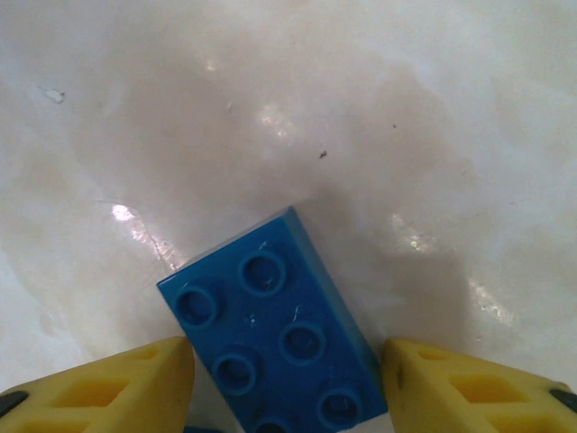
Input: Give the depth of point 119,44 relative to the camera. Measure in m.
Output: Roughly 0.088 m
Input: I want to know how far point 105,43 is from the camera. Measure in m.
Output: Roughly 0.088 m
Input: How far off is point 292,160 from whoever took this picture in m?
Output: Roughly 0.087 m
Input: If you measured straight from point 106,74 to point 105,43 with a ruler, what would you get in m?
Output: Roughly 0.007 m
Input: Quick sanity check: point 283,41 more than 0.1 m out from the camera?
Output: No
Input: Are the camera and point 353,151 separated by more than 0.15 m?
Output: No
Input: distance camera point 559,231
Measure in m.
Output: Roughly 0.082 m
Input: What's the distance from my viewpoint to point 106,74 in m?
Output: Roughly 0.090 m
